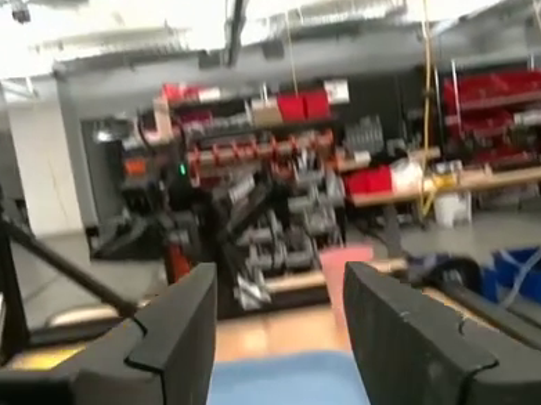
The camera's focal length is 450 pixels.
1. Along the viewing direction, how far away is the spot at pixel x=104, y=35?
4.5 m
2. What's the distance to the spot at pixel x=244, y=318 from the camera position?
0.8 m
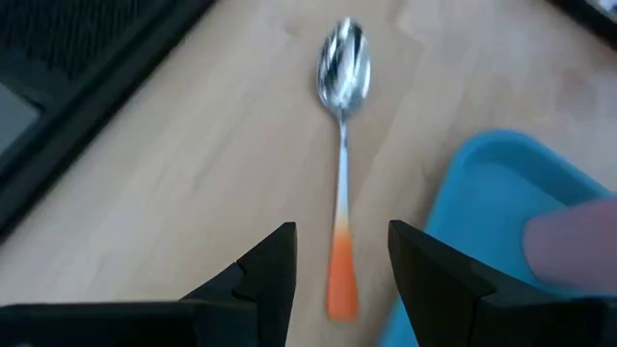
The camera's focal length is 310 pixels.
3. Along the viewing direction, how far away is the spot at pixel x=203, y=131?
0.2 m
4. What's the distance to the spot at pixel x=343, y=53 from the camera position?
0.2 m
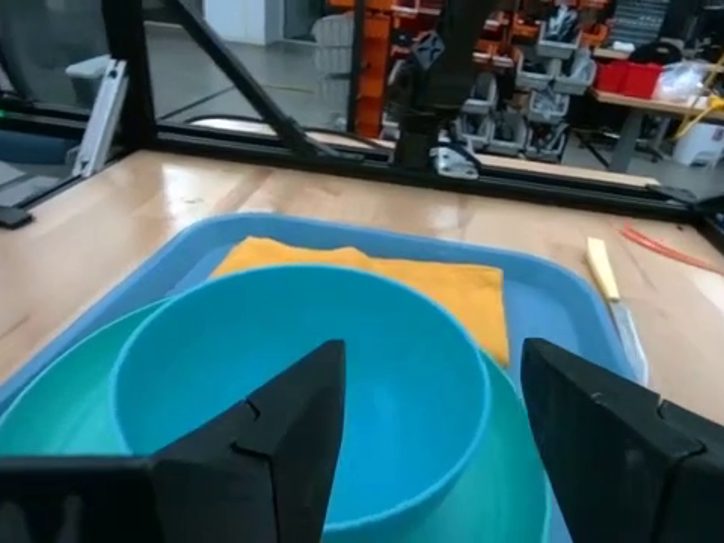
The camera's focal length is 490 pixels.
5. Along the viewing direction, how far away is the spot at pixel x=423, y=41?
0.6 m
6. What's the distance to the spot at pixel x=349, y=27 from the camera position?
2.4 m
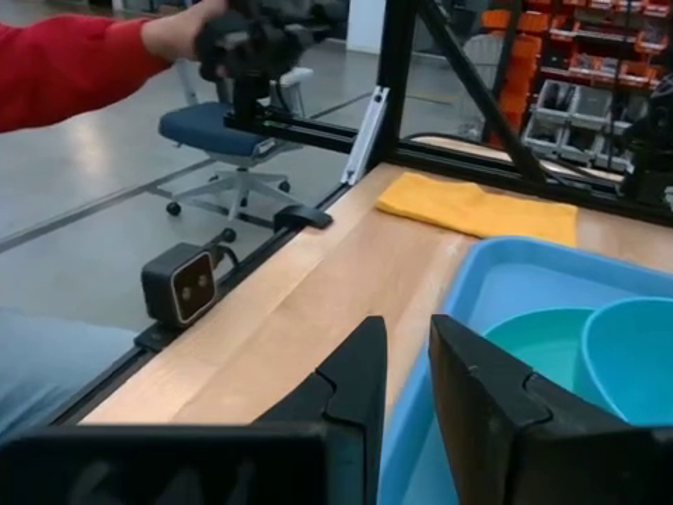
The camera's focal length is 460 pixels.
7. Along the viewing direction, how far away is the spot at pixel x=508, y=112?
2.4 m
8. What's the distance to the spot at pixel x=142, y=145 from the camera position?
3.0 m
